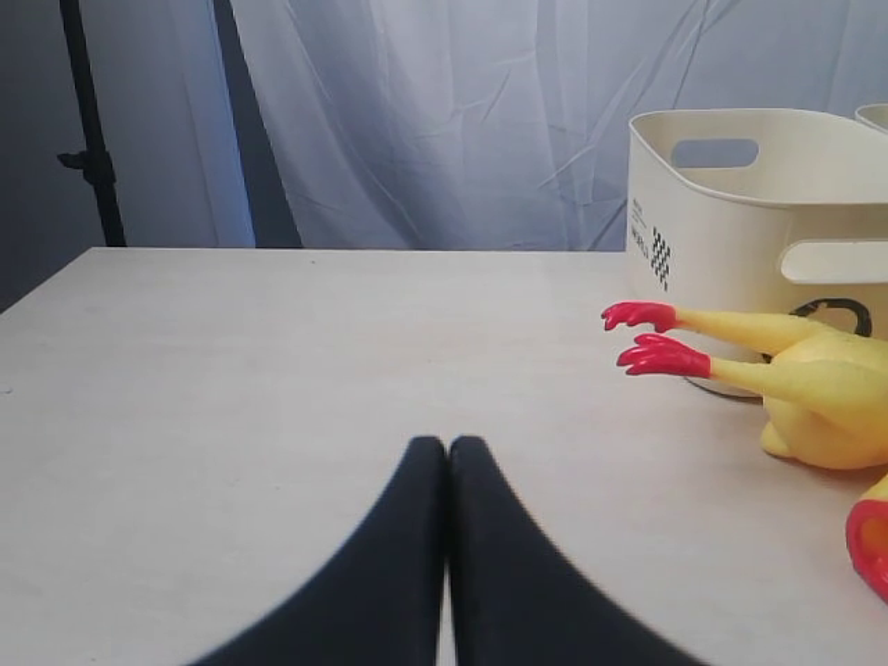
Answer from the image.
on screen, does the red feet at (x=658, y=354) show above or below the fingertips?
The red feet at (x=658, y=354) appears above the fingertips in the photo.

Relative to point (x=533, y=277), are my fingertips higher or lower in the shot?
The fingertips are lower in the shot.

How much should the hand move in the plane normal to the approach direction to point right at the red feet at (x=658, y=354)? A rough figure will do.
The alignment correction needed for the red feet at (x=658, y=354) in the gripper's frame is 110mm to the right and 78mm down.

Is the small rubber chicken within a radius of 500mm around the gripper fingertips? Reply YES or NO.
YES.

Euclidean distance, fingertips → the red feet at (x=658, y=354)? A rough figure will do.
From the fingertips, the distance to the red feet at (x=658, y=354) comes to 259mm.

